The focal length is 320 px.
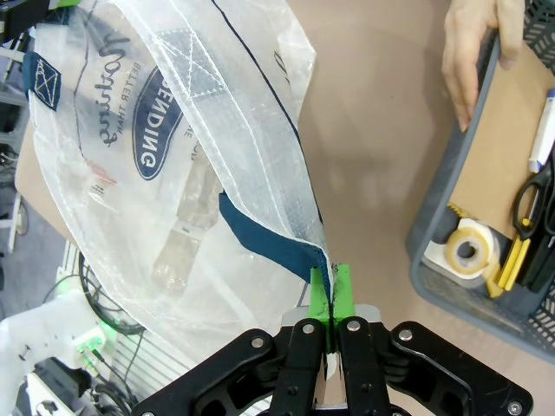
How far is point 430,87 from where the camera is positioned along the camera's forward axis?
1.045 feet

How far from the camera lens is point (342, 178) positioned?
0.346 meters

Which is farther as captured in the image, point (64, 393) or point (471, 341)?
point (64, 393)

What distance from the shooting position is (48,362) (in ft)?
2.214

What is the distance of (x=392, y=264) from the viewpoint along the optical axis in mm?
329

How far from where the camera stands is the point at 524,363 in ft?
0.899

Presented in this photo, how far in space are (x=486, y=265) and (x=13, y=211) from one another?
3.141 metres

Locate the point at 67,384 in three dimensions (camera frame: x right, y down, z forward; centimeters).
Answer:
(-57.1, 46.4, 65.9)

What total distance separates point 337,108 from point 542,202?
27.0 cm

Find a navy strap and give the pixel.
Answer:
(264, 234)

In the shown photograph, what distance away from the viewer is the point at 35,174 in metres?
0.507

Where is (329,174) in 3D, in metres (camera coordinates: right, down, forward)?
(0.063, -0.048, 0.351)

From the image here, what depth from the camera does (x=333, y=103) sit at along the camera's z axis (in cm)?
35.1

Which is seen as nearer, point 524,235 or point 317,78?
point 524,235

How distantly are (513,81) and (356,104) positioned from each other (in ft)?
0.704

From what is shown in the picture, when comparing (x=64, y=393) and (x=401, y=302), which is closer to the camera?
(x=401, y=302)

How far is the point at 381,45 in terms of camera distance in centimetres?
33.6
